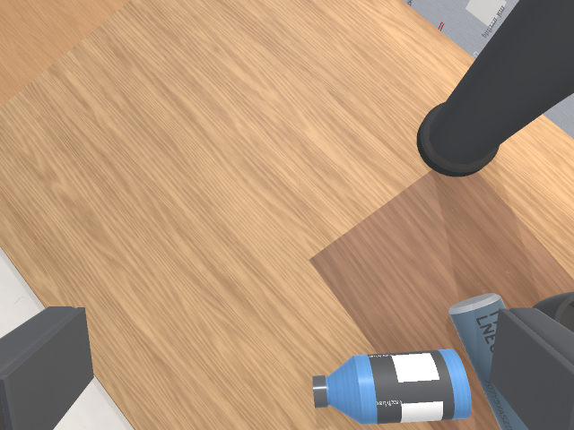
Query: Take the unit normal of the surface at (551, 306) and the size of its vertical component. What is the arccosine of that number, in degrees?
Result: 86
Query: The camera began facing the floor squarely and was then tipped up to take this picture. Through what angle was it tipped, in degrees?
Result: 12
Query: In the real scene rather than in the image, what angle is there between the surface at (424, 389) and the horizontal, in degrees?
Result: 6
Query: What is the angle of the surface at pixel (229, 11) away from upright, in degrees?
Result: 90
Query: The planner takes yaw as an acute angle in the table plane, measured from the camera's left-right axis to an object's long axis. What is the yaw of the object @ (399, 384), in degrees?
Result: 4
